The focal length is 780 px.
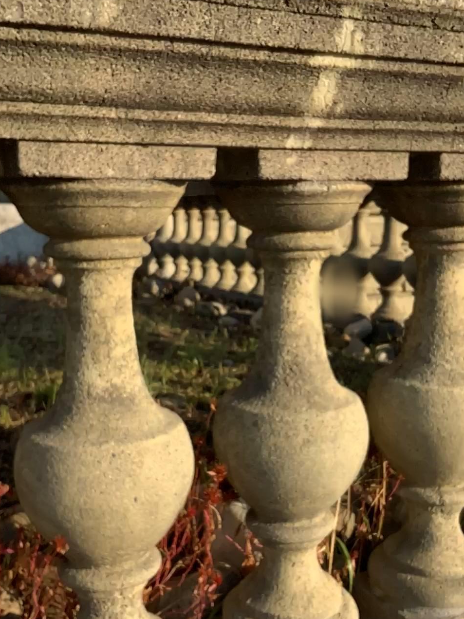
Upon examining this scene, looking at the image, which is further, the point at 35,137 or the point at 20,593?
the point at 20,593

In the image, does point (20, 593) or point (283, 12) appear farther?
point (20, 593)

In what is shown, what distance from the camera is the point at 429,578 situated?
111 centimetres

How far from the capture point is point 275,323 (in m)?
0.97

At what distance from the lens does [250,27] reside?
738 millimetres

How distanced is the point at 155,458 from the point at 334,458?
0.80 feet

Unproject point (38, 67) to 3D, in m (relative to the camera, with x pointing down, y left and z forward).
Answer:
(-0.21, 0.17, 0.70)

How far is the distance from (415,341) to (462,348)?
2.6 inches

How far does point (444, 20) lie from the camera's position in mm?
827

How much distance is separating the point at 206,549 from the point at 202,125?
550 millimetres

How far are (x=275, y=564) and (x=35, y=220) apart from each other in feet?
1.79

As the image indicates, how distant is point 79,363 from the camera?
2.82 feet

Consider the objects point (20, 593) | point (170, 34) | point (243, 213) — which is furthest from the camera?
point (20, 593)

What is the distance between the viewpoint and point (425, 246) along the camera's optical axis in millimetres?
1085

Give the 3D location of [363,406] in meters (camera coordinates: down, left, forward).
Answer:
(0.15, -0.20, 1.16)

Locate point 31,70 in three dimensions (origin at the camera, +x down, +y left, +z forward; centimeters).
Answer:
(-21, 17, 70)

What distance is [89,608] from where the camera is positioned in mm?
914

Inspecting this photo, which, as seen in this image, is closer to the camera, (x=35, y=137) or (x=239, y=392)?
(x=35, y=137)

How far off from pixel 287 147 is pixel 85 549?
1.62 feet

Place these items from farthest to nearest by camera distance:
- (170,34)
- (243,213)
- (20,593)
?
(20,593) > (243,213) > (170,34)

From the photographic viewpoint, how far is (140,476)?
0.84m

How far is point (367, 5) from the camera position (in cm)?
78

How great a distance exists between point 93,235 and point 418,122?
40cm
